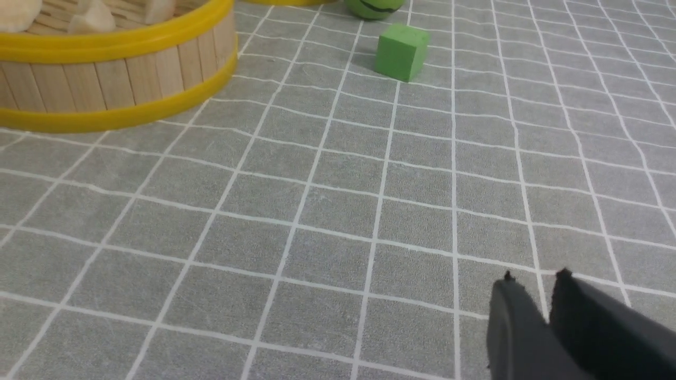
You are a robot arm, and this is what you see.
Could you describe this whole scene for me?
A gray surface marked with a grid of light lines fills most of the view. Several objects sit toward the far side, including a round container with pale items in it and some green objects. Dark gripper fingers poke in at the lower right corner.
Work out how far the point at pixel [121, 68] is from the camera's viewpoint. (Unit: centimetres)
31.9 cm.
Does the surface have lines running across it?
Yes, it does.
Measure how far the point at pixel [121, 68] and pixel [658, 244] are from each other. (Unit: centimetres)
36.7 cm.
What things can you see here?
There is a round wooden-looking container with yellow rims and pale items inside, a green block, a rounded green object, part of another yellow object, and dark gripper fingers on a gray surface with a light grid.
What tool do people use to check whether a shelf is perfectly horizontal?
A spirit level.
